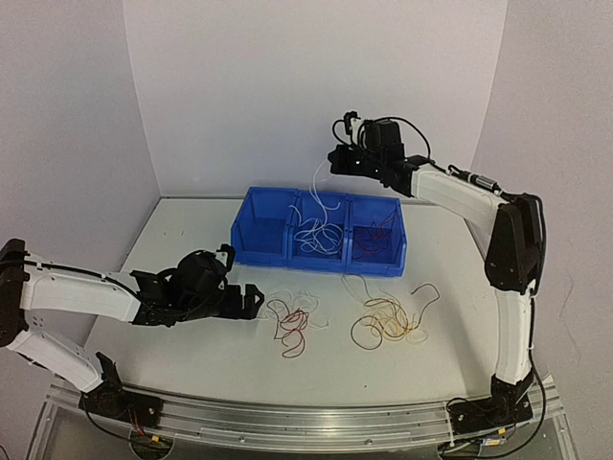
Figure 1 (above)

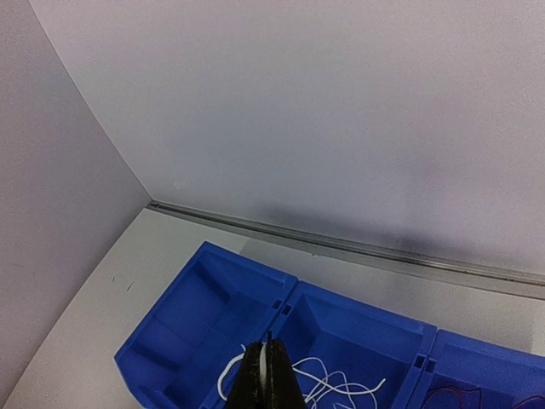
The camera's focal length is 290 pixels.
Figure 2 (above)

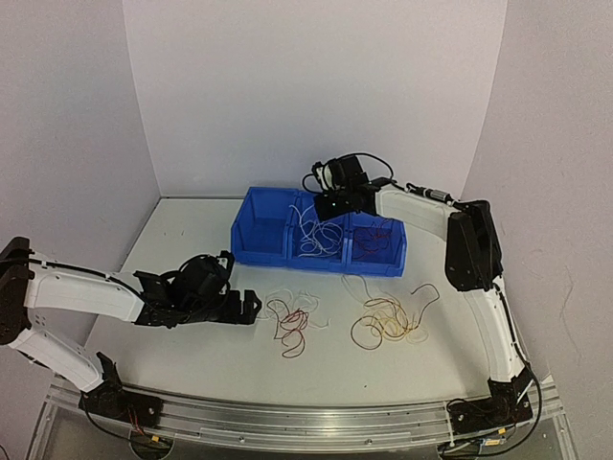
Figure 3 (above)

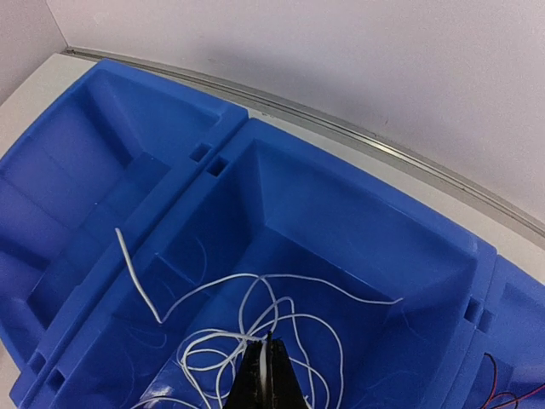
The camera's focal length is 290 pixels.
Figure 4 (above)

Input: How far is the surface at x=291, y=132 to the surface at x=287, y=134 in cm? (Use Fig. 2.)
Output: 0.7
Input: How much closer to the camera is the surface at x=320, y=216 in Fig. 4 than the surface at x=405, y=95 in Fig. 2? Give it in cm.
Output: 7.6
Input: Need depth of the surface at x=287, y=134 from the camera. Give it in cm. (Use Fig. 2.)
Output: 37.0
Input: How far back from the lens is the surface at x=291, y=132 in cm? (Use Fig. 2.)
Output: 36.5
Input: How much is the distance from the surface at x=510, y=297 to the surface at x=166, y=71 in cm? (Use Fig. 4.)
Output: 45.1
